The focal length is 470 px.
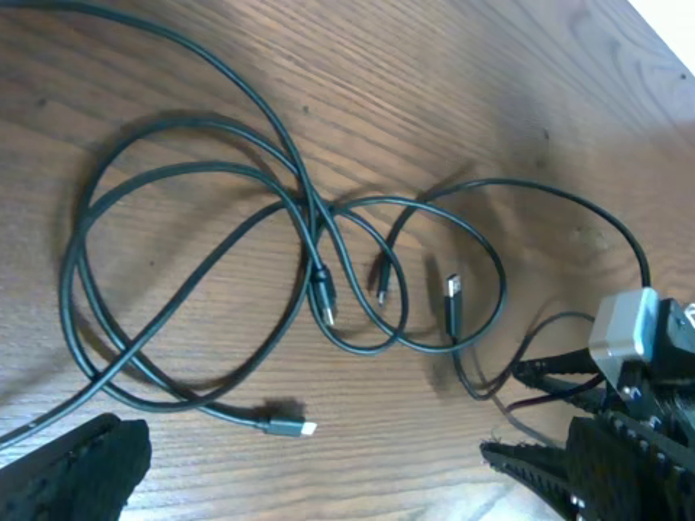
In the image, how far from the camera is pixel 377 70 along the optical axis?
30.6cm

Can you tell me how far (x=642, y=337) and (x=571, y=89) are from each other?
13.97 inches

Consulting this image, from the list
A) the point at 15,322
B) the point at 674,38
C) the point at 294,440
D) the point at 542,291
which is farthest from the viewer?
the point at 674,38

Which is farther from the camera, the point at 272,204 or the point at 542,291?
the point at 542,291

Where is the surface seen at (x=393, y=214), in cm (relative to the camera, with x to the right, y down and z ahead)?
(3.0, -3.0, 31.2)

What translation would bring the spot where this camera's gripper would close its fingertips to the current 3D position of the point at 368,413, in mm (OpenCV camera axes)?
(13, 62, 200)

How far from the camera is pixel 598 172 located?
0.50 meters

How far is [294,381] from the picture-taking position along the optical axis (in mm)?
263

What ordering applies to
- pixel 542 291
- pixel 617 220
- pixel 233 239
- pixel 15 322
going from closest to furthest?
pixel 15 322, pixel 233 239, pixel 542 291, pixel 617 220

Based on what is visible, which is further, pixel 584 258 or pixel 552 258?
pixel 584 258

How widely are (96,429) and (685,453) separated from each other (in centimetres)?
9.6

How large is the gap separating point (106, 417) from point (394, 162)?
257mm

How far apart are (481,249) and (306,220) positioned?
16.5 cm

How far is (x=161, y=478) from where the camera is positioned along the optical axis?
8.58 inches

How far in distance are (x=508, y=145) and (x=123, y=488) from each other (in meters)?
0.38

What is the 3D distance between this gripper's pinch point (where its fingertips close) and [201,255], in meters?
0.16

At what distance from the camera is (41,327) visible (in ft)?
0.62

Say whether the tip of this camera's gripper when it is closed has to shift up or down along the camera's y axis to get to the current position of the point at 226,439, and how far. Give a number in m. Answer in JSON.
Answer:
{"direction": "down", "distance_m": 0.056}

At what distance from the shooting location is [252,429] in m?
0.25

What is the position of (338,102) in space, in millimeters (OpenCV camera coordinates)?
(-5, -96, 286)

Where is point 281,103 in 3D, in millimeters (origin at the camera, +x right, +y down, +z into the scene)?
(-36, -87, 261)

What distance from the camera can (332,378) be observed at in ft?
0.91

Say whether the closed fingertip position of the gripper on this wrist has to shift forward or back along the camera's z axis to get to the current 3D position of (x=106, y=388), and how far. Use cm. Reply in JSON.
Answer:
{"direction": "forward", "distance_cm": 9.6}

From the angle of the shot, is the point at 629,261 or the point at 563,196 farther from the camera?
the point at 629,261

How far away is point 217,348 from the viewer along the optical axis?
0.24 m

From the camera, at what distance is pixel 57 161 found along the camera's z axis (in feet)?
0.64

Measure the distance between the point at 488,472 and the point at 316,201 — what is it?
26.2cm
